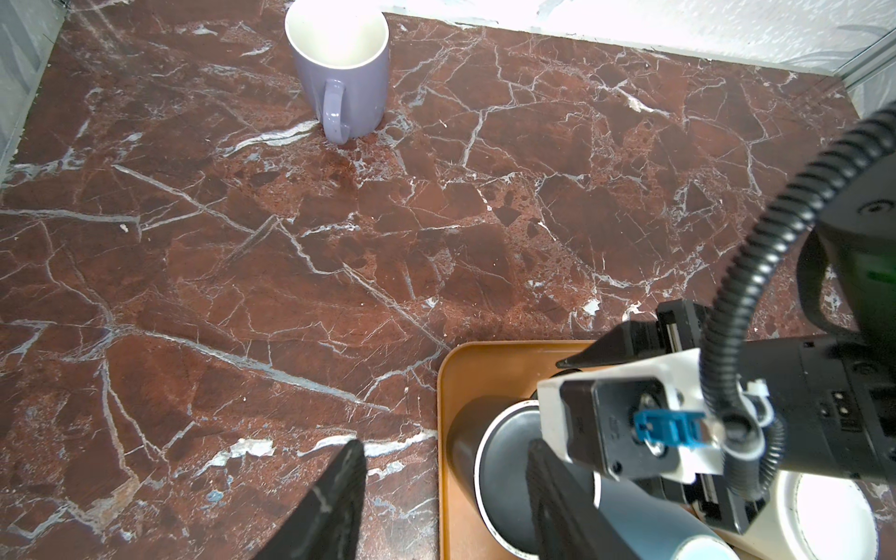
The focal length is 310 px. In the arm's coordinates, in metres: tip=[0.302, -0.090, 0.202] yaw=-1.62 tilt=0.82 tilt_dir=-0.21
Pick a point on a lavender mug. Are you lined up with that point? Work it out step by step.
Lavender mug: pixel (337, 33)
Spot straight below the gripper: (405, 420)
Error right in the image ≈ -0.083 m
Error up in the image ≈ 0.334 m
Image right, in the arm's axes = (cos(yaw), sin(yaw)) = (cos(-1.62), sin(-1.62)) = (-0.049, -0.999)
Image up, in the arm's axes = (-sin(yaw), cos(yaw)) = (0.999, -0.049)
Move = error right × image right + error up × image up = -0.083 × (-0.049, -0.999) + 0.334 × (0.999, -0.049) = (0.338, 0.067) m
Target = tip + move = (0.302, -0.090) + (0.338, 0.067) = (0.640, -0.023) m
Length of the move = √(0.338² + 0.067²) = 0.345 m
Lined up (within 0.02 m)? 0.345 ≥ 0.02, so no
